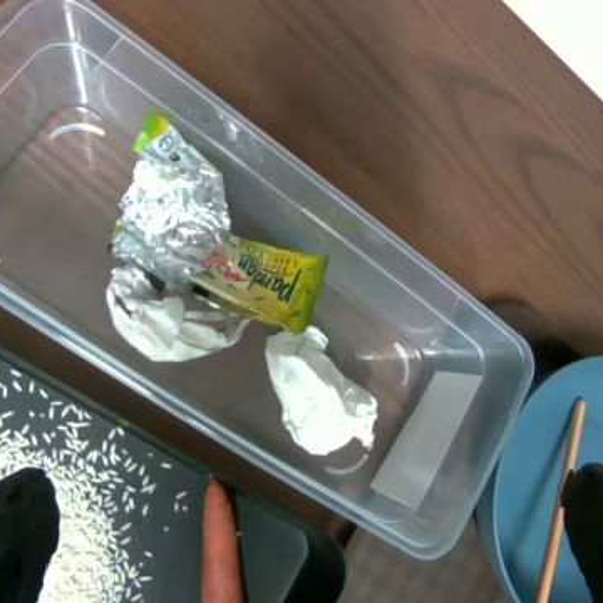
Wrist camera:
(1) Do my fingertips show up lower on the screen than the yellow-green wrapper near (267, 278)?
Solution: yes
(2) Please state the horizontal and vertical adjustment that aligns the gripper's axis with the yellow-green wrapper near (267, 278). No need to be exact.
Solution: 2 cm left; 6 cm down
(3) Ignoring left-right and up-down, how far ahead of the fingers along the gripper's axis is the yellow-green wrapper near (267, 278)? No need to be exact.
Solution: approximately 22 cm
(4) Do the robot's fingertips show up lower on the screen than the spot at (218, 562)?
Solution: no
